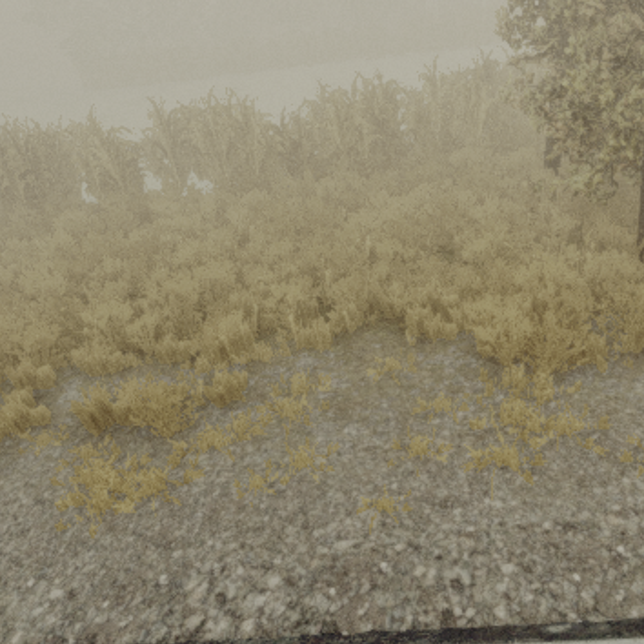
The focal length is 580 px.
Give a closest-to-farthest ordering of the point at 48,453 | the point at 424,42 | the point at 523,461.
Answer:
the point at 523,461, the point at 48,453, the point at 424,42

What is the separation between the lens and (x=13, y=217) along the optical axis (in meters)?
12.0

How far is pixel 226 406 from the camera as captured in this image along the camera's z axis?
18.6ft

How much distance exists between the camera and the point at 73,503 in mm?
4801

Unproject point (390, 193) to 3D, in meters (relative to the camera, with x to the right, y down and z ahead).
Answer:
(1.25, -2.25, 10.21)

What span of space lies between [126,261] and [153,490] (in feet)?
16.9

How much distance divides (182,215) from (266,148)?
2046 millimetres

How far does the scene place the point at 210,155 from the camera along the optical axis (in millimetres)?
12314

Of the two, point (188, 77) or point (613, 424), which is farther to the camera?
point (188, 77)

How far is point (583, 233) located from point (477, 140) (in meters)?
4.16

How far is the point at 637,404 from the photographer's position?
4550 millimetres

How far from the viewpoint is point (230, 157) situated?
1210 centimetres

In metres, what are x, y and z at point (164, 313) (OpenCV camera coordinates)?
(-1.80, -0.09, 7.07)

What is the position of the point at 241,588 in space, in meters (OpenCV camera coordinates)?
(-0.50, 1.73, 3.82)

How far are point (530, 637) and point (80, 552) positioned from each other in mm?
3184

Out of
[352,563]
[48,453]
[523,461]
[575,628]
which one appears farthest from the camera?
[48,453]

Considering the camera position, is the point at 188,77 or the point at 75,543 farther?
the point at 188,77

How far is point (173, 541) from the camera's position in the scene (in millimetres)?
4323

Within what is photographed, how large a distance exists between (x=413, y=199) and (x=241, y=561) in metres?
6.74

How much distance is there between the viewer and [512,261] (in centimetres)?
691

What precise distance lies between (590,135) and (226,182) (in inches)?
264

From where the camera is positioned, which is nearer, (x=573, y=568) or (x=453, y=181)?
(x=573, y=568)

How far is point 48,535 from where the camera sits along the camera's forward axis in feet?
15.2
